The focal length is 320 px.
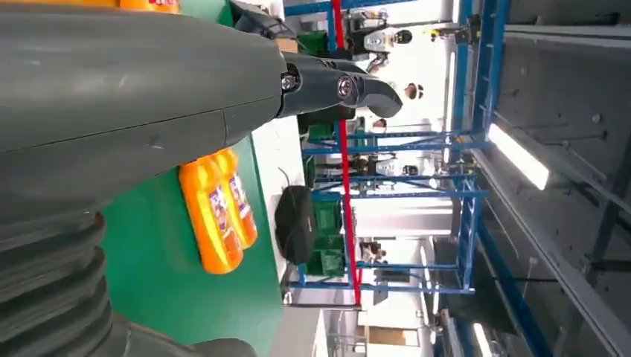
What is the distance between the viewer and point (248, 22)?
0.924 meters
